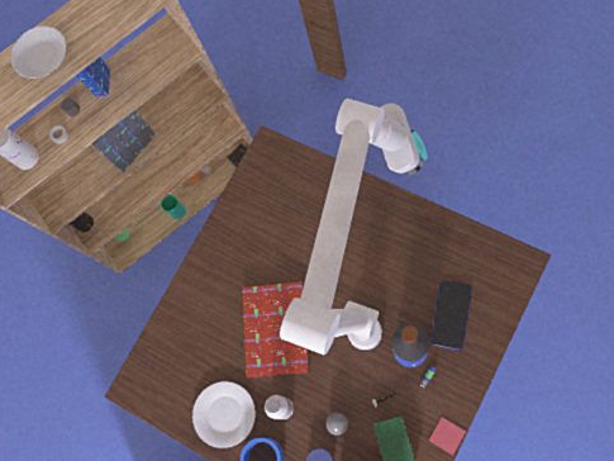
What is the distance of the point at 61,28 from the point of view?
174.7 centimetres

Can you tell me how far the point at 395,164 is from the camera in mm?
1290

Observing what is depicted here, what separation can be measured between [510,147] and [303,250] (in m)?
1.251

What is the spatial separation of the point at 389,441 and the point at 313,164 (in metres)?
0.703

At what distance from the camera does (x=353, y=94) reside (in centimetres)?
276.4

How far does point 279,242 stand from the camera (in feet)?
5.608

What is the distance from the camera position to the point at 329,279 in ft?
3.205

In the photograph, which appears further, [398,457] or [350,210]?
[398,457]

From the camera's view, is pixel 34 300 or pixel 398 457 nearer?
pixel 398 457

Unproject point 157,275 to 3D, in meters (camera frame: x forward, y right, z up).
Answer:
(2.667, -0.582, -0.176)

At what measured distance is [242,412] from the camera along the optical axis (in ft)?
5.245

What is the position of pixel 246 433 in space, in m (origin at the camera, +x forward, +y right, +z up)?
(1.573, -0.140, -0.469)

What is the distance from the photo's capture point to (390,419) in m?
1.513

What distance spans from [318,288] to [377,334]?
64.6 cm

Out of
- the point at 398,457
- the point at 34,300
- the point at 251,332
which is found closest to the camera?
the point at 398,457

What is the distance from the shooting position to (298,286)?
1651 millimetres

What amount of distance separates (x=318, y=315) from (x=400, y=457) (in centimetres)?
69.7

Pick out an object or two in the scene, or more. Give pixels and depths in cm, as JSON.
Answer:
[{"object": "plate", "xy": [223, 414], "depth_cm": 160.4}, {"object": "book", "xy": [266, 331], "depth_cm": 163.2}, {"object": "tile", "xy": [447, 436], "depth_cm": 151.7}]
